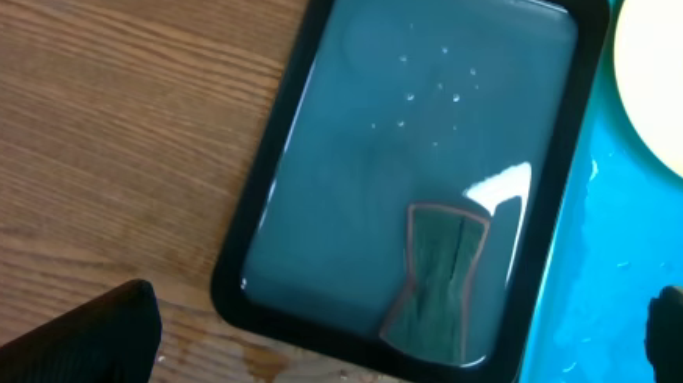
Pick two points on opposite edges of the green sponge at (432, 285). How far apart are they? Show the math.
Real size ≈ 9.8 cm
Opposite edges: (418, 359), (448, 207)
Size in pixels = sqrt((448 - 418)^2 + (359 - 207)^2) = 155 px
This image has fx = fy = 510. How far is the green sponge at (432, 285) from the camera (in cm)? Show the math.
Depth = focal length * real size / size in pixels = 510 * 9.8 / 155 = 32.2 cm
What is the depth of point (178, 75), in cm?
35.1
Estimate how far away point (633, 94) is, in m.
0.34
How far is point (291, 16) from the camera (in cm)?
35.9
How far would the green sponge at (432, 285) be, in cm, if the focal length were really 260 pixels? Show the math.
Depth = focal length * real size / size in pixels = 260 * 9.8 / 155 = 16.4 cm
